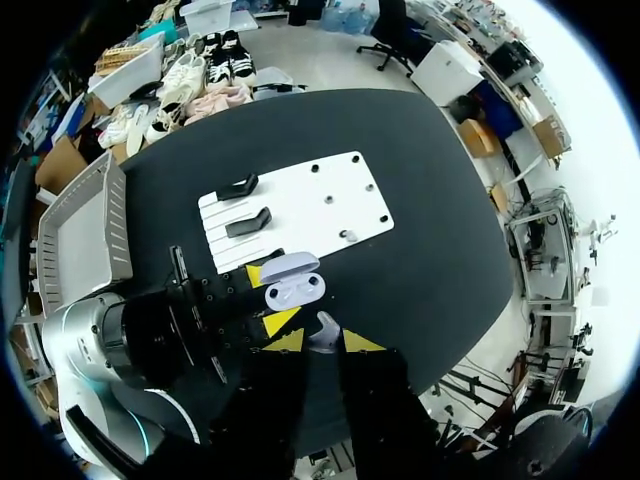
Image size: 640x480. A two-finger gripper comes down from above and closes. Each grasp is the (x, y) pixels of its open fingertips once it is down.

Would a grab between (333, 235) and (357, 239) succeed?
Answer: Yes

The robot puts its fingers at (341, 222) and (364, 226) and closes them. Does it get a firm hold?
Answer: No

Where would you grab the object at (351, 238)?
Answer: [[337, 242], [354, 231]]

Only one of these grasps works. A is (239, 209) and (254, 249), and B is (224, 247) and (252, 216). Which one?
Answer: A

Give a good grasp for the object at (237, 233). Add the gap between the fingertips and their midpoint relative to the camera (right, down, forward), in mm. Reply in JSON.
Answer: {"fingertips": [[245, 214], [255, 240]], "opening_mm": 41, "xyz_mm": [-109, -35, 296]}

